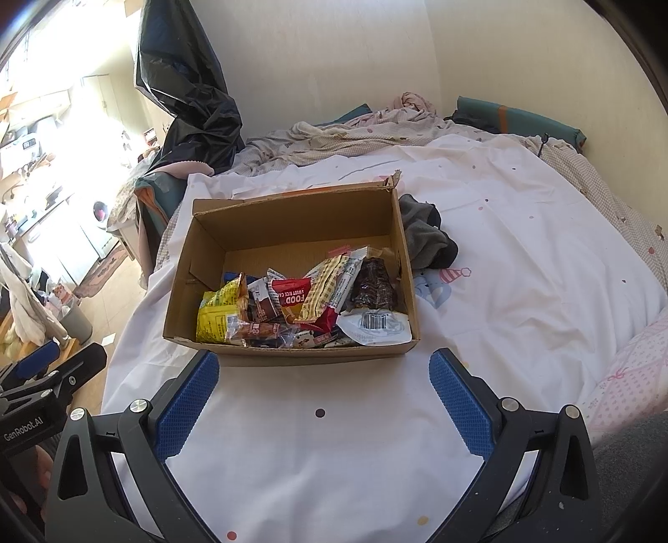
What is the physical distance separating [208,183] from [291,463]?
0.694m

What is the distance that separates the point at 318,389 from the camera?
0.894 ft

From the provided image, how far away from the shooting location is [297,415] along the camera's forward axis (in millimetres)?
252

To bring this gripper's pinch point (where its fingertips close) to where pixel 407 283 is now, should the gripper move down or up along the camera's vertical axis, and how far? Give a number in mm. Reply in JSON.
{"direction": "up", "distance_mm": 31}

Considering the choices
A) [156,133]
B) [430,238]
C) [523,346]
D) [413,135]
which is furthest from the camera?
[156,133]

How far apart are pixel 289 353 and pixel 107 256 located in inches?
114.32

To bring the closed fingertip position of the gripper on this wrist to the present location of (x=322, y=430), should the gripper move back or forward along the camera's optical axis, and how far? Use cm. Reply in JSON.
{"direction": "forward", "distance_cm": 10.5}

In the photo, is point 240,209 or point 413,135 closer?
point 240,209

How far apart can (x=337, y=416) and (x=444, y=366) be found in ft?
0.625

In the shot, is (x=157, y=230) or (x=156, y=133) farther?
(x=156, y=133)

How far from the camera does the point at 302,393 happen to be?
0.272 metres

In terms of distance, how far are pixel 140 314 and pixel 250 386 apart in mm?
292

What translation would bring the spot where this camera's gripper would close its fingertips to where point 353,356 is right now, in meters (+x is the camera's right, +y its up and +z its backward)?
(0.031, -0.048, -0.138)

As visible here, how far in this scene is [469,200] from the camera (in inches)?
18.63

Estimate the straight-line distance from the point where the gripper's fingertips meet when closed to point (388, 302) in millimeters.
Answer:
144

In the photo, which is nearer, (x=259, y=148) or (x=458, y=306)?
(x=458, y=306)

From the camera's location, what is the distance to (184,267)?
1.016 ft

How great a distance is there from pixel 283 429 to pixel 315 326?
0.399 ft

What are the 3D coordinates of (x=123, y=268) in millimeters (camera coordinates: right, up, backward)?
(-1694, 77, -1693)

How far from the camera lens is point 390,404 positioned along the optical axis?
0.243 m

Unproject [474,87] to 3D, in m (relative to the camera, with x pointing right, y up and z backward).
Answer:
(0.918, 1.154, -1.030)

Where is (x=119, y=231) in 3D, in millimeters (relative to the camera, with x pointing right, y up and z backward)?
(-849, 194, -810)

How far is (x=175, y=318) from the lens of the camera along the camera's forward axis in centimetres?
28.2

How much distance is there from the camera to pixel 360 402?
0.252m

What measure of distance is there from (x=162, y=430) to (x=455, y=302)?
1.152 feet

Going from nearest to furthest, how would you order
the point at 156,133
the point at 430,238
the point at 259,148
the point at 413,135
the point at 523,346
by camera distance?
the point at 523,346 < the point at 430,238 < the point at 413,135 < the point at 259,148 < the point at 156,133

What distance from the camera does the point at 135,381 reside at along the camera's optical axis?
0.296 metres
